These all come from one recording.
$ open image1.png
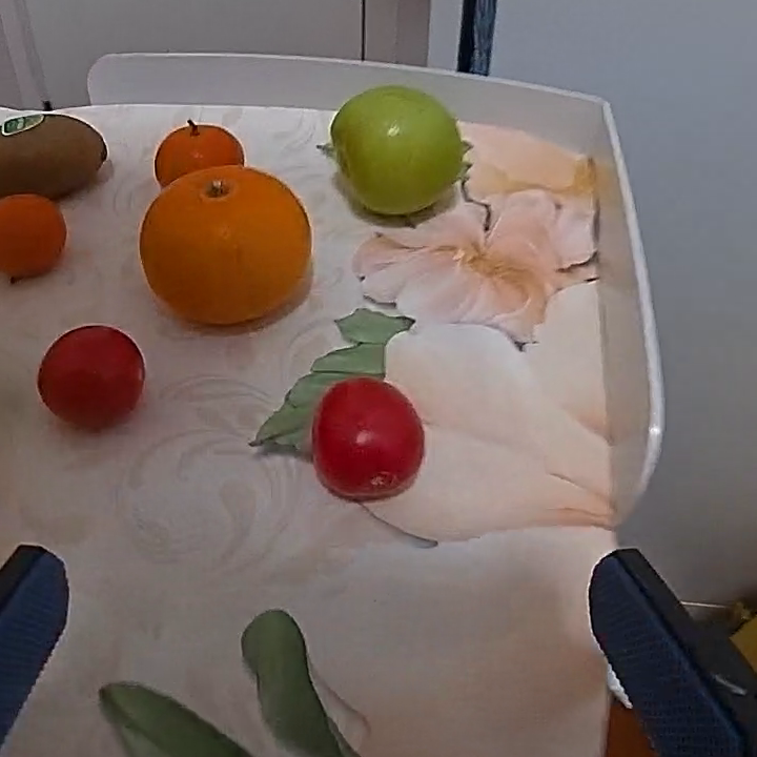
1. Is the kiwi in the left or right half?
left
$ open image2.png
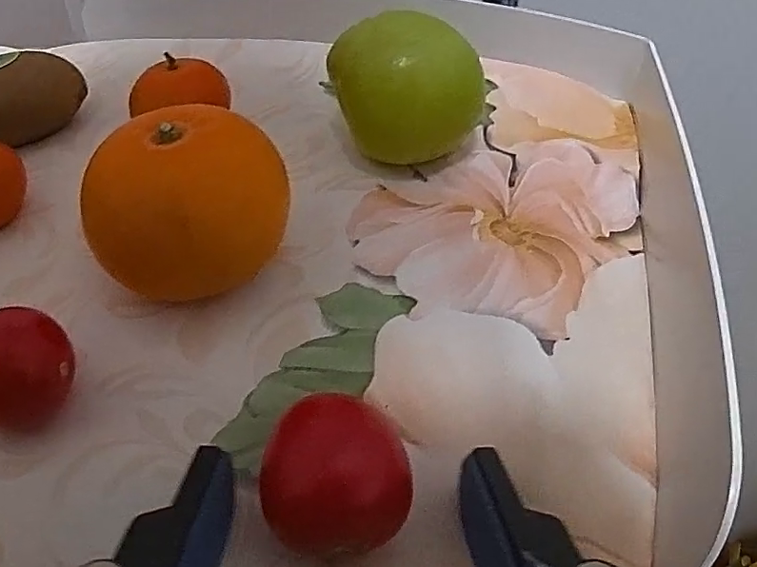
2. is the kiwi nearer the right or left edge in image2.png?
left
